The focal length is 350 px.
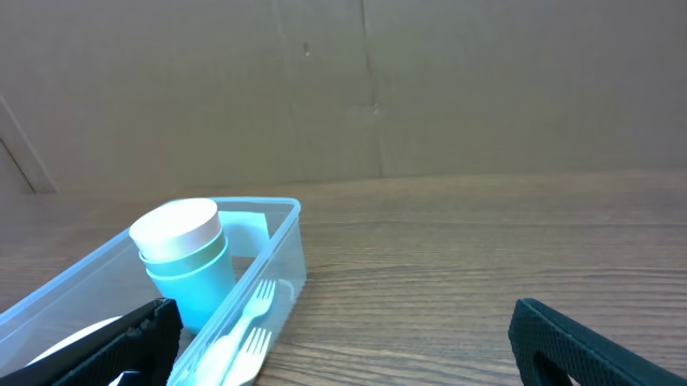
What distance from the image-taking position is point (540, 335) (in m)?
0.081

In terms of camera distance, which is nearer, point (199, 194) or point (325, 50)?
point (325, 50)

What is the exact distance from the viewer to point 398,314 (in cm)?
33.9

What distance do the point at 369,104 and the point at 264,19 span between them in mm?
218

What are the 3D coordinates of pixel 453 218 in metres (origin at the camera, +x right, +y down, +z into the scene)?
(0.157, 0.037, 0.483)

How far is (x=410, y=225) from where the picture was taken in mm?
481

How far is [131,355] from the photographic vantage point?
7.5 centimetres

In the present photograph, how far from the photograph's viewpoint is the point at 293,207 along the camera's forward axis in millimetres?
370

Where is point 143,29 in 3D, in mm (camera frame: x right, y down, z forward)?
(-349, -288, 611)

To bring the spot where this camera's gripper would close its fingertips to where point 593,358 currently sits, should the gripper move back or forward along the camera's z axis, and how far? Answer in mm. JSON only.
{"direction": "back", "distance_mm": 30}

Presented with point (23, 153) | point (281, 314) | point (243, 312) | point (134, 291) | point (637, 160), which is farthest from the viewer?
point (23, 153)

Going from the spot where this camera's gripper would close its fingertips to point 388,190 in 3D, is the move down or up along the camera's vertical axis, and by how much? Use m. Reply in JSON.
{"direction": "up", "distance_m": 0.037}

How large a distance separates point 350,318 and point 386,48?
1.320 feet

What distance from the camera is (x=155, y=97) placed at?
0.669 metres

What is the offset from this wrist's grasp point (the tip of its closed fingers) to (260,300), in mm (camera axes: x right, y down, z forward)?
(-67, 56, 195)

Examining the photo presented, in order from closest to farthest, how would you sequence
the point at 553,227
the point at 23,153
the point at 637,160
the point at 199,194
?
the point at 553,227 → the point at 637,160 → the point at 199,194 → the point at 23,153

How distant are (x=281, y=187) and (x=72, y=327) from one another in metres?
0.407

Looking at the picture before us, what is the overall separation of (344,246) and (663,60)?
0.497m

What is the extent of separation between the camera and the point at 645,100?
49.1cm

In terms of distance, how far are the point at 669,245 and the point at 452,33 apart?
0.371 m

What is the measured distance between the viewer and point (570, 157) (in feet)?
1.803

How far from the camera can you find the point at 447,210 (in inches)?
19.81

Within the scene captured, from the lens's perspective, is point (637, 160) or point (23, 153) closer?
point (637, 160)

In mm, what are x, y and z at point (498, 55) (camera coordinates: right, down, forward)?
(232, -200, 507)

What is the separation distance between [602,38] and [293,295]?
52.7 centimetres

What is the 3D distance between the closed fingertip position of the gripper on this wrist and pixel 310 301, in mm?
294
